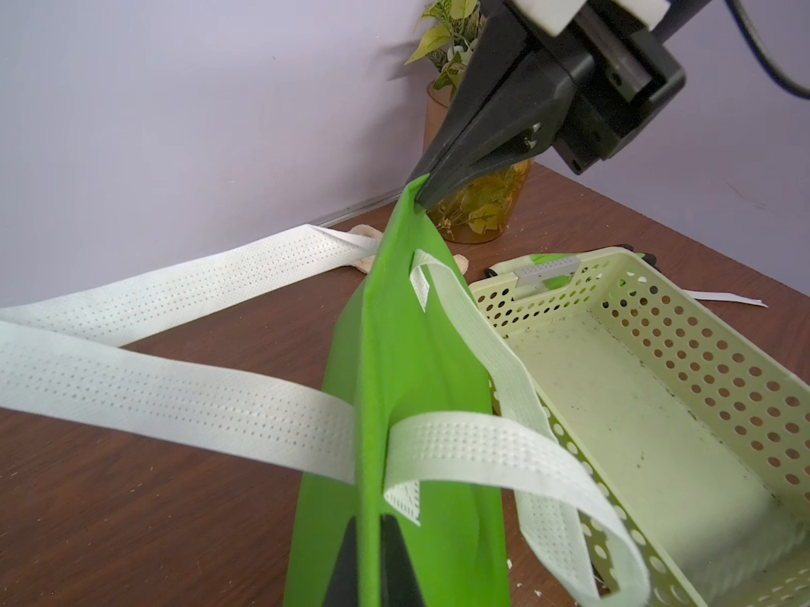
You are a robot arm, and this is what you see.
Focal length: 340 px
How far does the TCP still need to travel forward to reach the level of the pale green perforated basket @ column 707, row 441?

182mm

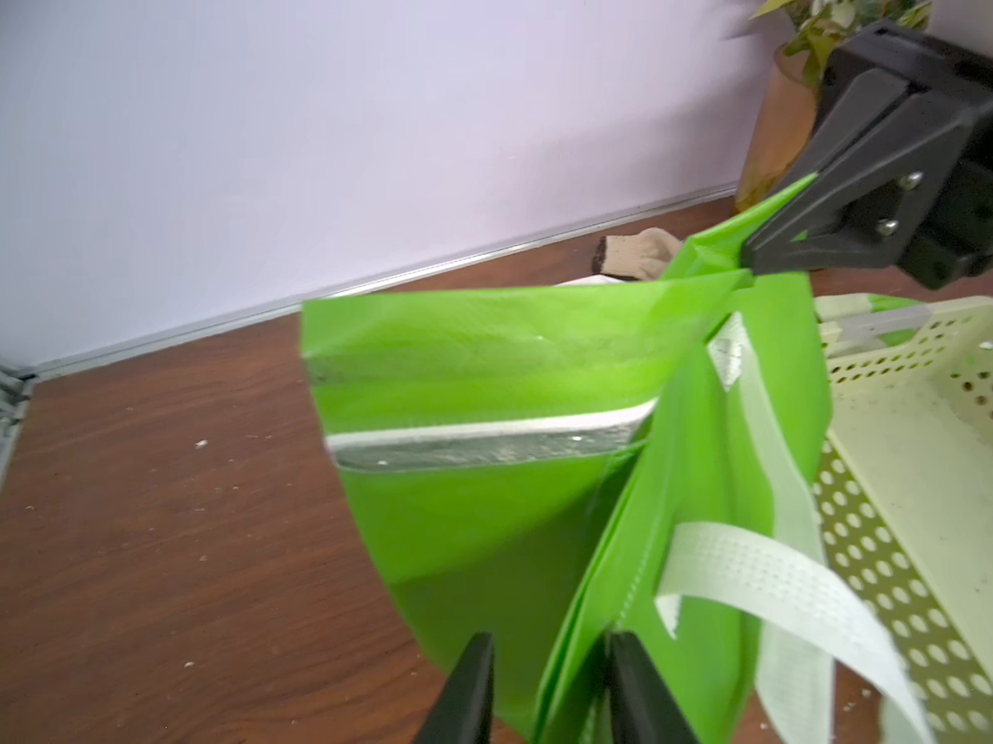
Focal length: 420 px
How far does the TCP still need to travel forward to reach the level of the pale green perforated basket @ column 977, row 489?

203mm

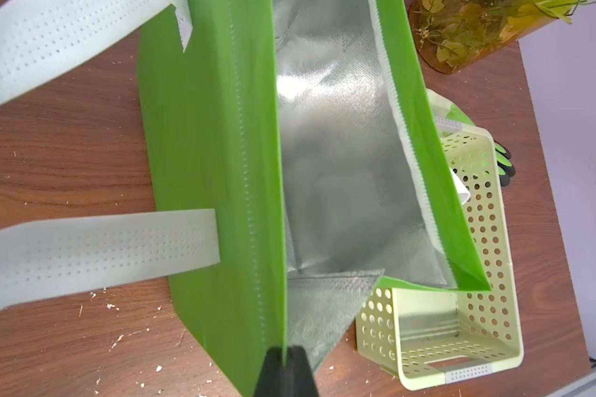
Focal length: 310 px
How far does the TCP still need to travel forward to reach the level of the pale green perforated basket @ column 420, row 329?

240mm

